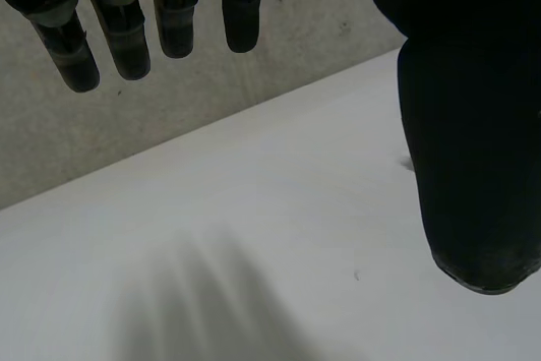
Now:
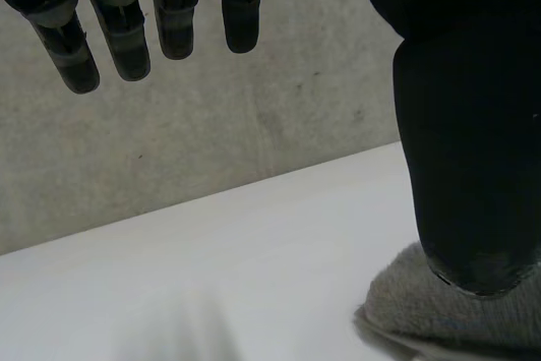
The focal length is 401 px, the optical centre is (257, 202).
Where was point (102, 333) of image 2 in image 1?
[117, 256]
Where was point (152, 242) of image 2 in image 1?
[148, 176]
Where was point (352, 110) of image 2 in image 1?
[337, 22]
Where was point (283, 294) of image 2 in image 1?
[311, 188]
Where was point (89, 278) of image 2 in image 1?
[88, 215]
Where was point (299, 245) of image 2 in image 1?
[313, 147]
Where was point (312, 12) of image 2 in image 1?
out of view
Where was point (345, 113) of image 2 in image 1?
[330, 26]
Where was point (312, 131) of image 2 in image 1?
[299, 49]
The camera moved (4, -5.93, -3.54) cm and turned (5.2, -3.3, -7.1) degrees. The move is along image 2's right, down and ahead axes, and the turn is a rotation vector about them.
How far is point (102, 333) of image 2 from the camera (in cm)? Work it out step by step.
In image 1: (117, 256)
Lens distortion: small
Without the rotation = (117, 256) rotated by (-5.2, 3.3, 7.1) degrees = (133, 276)
Shift in y = 276 - 333 = -57 px
Pixels from centre = 276 - 202 = 74 px
Depth = (focal length * move down - pixels from centre * move ahead) / shift = (401 * (-5.93) - 74 * (-3.54)) / (-57) = (-2377.93 - (-261.96)) / (-57) = -2115.97 / (-57) = 37.1 cm
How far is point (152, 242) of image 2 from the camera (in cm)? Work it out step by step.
In image 1: (148, 176)
Lens distortion: small
Without the rotation = (148, 176) rotated by (-5.2, 3.3, 7.1) degrees = (174, 201)
Shift in y = 201 - 242 = -41 px
Pixels from centre = 201 - 202 = -1 px
Depth = (focal length * move down - pixels from centre * move ahead) / shift = (401 * (-5.93) - (-1) * (-3.54)) / (-41) = (-2377.93 - 3.54) / (-41) = -2381.47 / (-41) = 58.1 cm
